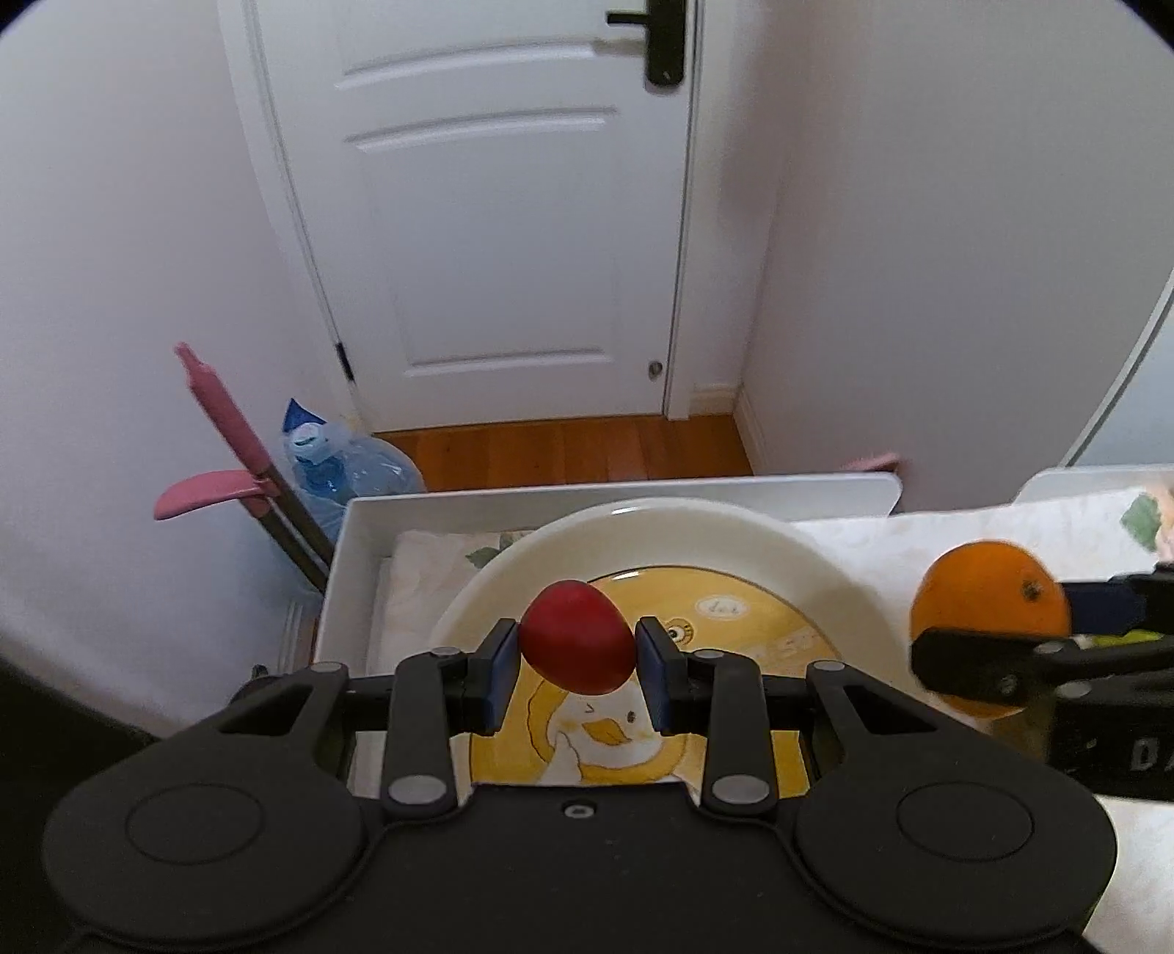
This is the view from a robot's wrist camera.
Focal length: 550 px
1. Confirm or deny: the small red fruit is wider than 2 cm. Return a boolean.
true
2. Tell me the distance between the small red fruit at [577, 641] and the pink handle at [205, 385]. Roughly is fine.
29 cm
3. What is the depth value of the small red fruit? Roughly is fine.
14 cm
